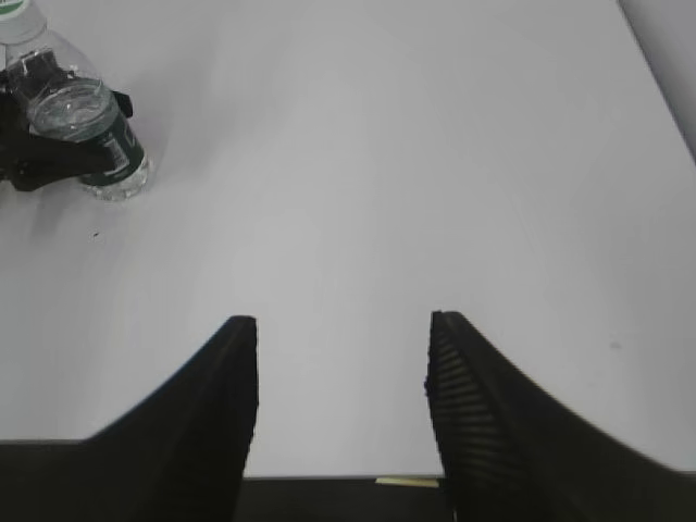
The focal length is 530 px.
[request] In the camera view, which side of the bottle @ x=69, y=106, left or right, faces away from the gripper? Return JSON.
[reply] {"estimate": "left"}
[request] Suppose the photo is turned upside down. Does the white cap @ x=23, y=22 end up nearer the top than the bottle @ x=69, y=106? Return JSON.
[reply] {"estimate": "no"}
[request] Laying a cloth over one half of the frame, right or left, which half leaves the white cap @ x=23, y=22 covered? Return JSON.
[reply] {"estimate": "left"}
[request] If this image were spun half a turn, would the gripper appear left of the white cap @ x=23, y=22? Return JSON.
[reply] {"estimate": "yes"}
